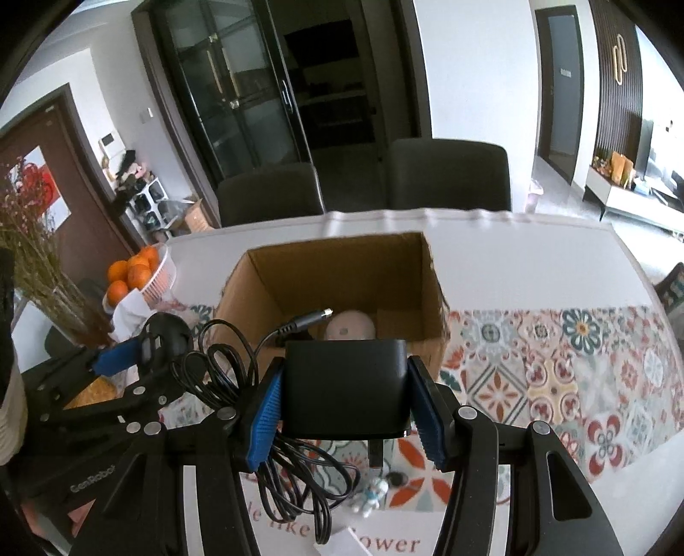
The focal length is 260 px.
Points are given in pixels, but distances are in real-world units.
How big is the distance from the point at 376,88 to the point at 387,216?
3.754 feet

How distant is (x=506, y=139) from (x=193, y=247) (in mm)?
1505

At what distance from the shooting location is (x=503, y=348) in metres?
0.330

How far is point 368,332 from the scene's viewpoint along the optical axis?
0.353 meters

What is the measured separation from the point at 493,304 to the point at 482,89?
46.68 inches

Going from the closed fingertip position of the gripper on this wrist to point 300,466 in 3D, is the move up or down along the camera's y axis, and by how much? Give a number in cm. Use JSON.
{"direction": "down", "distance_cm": 3.6}

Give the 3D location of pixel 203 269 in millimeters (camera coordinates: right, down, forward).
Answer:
(-366, -64, 606)

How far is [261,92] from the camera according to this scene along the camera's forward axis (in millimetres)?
1122

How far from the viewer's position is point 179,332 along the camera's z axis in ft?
0.437

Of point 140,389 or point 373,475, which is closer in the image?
point 140,389

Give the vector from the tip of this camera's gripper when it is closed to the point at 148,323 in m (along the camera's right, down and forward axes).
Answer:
(-0.129, -0.018, 0.006)

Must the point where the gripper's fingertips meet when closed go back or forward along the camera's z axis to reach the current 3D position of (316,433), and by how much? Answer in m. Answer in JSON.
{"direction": "back", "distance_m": 0.039}

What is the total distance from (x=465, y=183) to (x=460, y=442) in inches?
30.10

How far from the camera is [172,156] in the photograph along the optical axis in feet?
4.443

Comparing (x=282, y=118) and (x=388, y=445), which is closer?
(x=388, y=445)

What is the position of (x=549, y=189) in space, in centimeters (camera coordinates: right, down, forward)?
(202.2, -104.2, 187.1)

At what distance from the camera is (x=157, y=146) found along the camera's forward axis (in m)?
1.286

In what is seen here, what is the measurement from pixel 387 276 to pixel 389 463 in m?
0.240

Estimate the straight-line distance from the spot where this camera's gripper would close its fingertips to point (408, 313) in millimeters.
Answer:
277

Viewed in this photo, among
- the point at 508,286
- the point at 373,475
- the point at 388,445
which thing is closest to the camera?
the point at 373,475

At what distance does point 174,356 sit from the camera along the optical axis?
0.407 ft

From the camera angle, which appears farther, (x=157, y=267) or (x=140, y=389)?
(x=157, y=267)

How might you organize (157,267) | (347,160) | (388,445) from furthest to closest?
1. (347,160)
2. (157,267)
3. (388,445)

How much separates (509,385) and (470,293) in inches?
6.73

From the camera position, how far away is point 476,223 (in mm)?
522

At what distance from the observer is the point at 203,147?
1.406 meters

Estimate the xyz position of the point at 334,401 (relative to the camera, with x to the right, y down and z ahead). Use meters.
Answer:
(-0.004, 0.040, 0.094)
